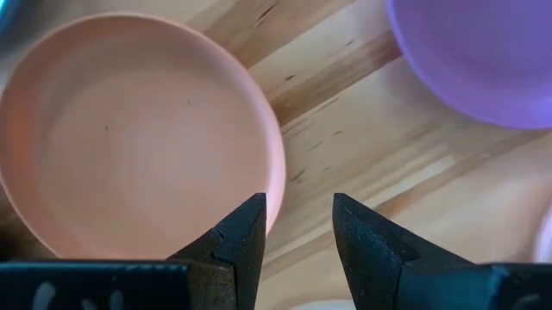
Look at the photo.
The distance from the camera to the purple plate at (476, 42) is 17.5 cm.
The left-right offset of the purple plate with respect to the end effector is 11.5 cm right.
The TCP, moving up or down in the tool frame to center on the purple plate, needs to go 6.4 cm up.
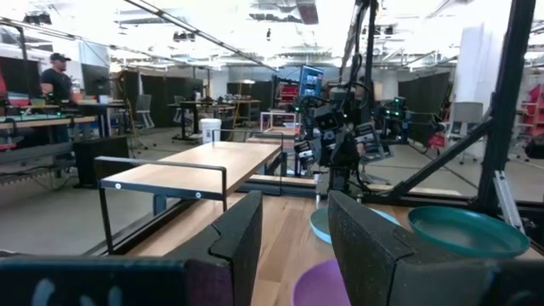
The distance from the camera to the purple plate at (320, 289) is 38.5 cm.
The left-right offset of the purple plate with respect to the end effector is 5.4 cm right.
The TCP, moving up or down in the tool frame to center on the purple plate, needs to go 25.3 cm down.
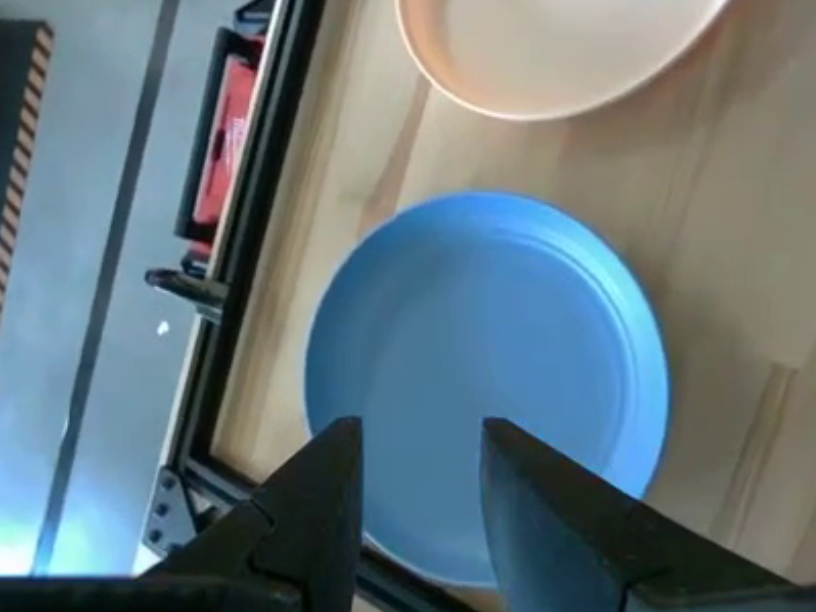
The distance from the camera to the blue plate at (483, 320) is 35.6 cm.
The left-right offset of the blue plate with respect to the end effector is 5.1 cm right.
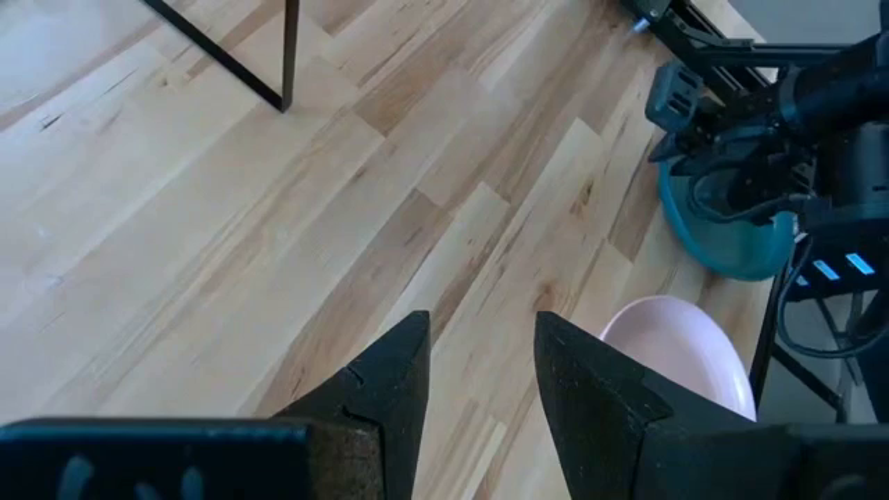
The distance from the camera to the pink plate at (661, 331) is 44.6 cm.
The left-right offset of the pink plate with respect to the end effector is 20.3 cm right.
